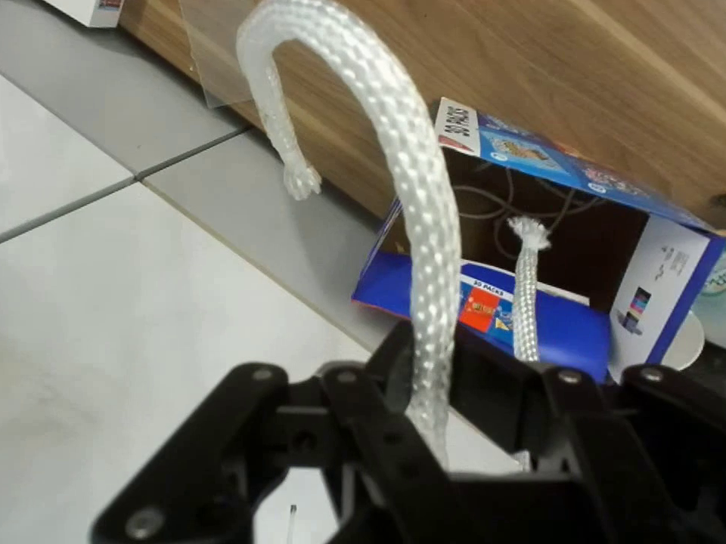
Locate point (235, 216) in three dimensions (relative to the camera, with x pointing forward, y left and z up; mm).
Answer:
(559, 130, 57)

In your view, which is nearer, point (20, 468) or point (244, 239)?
point (20, 468)

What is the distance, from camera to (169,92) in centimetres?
67.5

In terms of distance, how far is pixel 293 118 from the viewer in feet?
2.262

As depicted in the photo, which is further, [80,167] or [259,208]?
[259,208]

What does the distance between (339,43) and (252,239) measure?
429 mm

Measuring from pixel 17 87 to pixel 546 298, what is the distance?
0.534 meters

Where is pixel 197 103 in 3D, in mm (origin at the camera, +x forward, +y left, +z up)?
(703, 214, 218)

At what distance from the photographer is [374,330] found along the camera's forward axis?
0.566 metres

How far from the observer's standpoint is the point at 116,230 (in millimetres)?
430

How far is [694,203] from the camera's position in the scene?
65.1 centimetres

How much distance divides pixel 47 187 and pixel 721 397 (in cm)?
44.8

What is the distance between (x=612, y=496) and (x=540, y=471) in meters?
0.014

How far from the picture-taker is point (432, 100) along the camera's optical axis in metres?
0.653

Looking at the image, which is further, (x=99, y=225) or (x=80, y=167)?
(x=80, y=167)

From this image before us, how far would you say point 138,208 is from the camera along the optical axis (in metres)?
0.468

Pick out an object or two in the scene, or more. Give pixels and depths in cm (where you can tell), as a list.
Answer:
- open box [596, 174]: 48.6 cm
- rope [403, 143]

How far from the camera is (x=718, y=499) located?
0.340 ft
